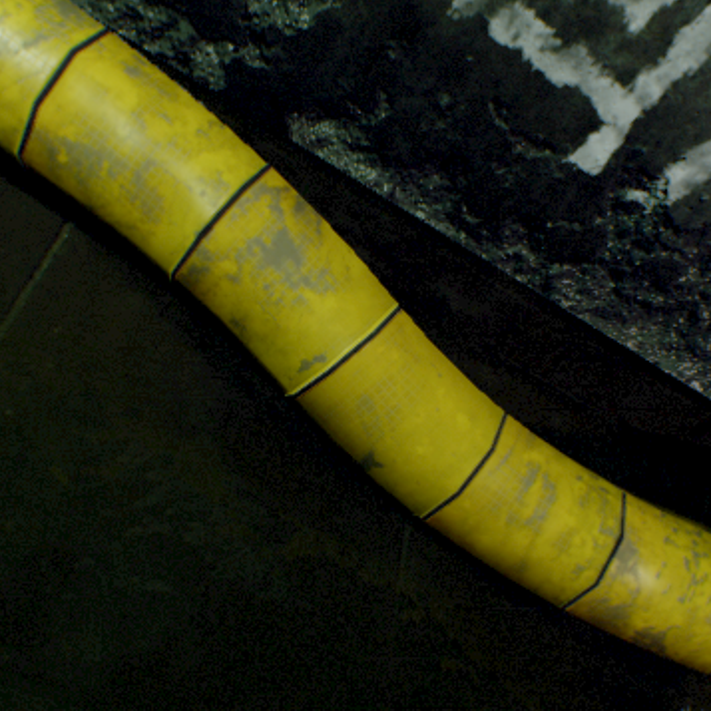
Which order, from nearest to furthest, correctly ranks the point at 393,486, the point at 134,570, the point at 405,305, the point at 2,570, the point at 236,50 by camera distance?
the point at 2,570 → the point at 134,570 → the point at 393,486 → the point at 236,50 → the point at 405,305

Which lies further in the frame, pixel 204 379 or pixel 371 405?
pixel 204 379

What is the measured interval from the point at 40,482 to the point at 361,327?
85 cm

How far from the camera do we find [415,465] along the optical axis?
1672 mm

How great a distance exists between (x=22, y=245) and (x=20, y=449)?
1.88 feet

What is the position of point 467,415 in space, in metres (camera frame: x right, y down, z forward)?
(0.30, 0.16, 1.70)

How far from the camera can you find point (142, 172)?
60.2 inches

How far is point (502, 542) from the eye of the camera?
1.71 m

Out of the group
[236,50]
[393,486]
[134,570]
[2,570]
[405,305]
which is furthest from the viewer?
[405,305]

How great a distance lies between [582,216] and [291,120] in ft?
3.20

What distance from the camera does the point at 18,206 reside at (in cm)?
174

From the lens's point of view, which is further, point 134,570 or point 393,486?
point 393,486

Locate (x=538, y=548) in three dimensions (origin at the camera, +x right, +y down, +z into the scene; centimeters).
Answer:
(49, 52, 169)

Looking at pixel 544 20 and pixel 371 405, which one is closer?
pixel 371 405

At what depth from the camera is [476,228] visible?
7.09 feet

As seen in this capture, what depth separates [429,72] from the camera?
187 centimetres

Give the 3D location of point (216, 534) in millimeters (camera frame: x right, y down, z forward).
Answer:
(-359, 464, 1611)

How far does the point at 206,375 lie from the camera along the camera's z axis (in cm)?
182

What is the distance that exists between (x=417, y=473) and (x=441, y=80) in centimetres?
112

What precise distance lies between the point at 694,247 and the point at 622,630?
1241 mm

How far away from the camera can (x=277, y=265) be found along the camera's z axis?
1.60m

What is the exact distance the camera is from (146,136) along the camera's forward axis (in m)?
1.53

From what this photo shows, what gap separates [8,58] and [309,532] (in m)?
1.36
